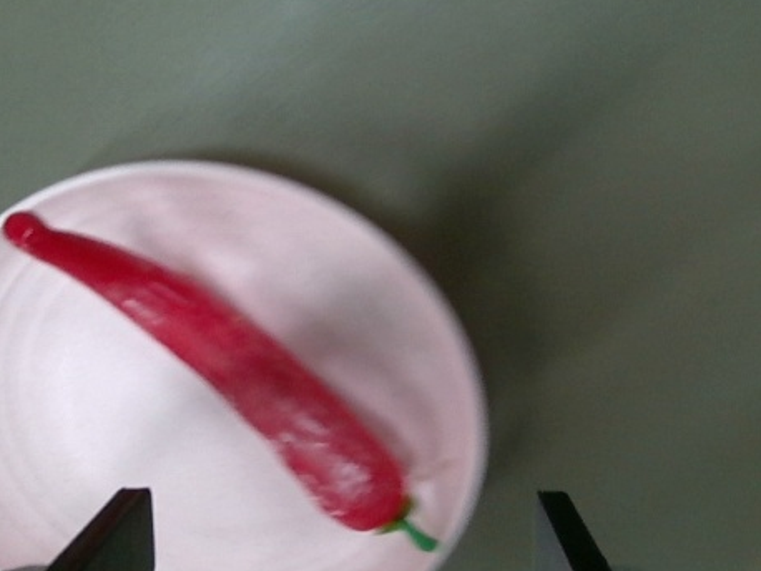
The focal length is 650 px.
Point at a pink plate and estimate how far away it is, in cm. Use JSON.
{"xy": [47, 407], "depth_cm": 24.1}
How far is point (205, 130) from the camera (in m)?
0.22
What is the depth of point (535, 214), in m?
0.23
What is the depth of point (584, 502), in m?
0.26
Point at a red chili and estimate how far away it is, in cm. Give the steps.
Position in the image: (336, 457)
Endpoints: (78, 235), (435, 542)
Apparent size = √((435 − 78)² + (542 − 235)²) = 471 px
Actual size ≈ 16.8 cm
Depth = focal length × actual size ÷ apparent size = 650 × 16.8 ÷ 471 = 23.2 cm
